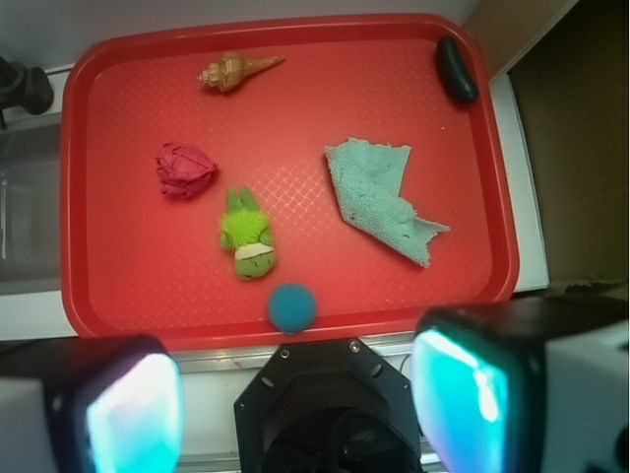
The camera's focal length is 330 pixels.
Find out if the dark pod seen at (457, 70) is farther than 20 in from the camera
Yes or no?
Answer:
No.
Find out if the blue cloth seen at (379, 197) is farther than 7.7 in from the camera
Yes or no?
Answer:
Yes.
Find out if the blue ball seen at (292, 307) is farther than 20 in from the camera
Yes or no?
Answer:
No.
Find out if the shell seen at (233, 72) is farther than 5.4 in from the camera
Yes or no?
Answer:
Yes.
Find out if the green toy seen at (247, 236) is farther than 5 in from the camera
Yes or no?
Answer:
Yes.
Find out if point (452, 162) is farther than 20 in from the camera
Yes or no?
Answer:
No.
